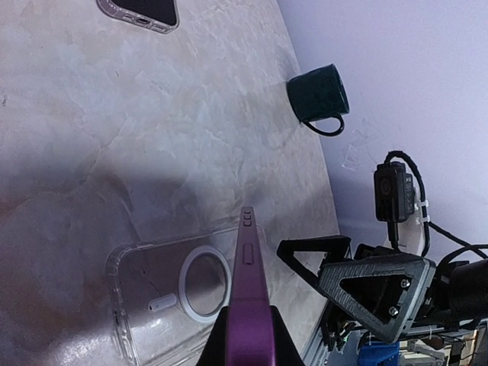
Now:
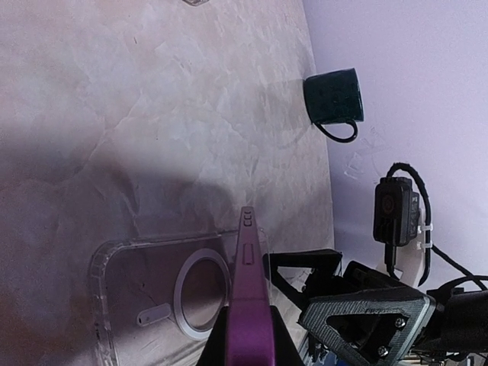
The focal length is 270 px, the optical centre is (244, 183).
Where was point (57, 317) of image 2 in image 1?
[73, 298]
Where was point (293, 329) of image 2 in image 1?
[301, 318]
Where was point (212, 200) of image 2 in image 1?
[200, 199]
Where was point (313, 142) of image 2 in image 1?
[304, 140]
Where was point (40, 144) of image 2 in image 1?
[51, 164]
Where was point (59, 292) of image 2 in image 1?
[73, 277]
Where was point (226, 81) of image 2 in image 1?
[204, 95]
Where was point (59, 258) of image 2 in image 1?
[72, 250]
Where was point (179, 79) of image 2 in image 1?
[159, 100]
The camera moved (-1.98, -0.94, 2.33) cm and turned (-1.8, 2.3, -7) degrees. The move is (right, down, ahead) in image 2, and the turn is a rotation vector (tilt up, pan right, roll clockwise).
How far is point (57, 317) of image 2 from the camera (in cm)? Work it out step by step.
Same point in image 1: (73, 298)
Lens distortion: too large to triangulate
Depth by eye ≈ 7.3 cm
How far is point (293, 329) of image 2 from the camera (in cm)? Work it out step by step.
Same point in image 1: (301, 318)
Lens distortion: too large to triangulate
Depth by eye ≈ 29.5 cm
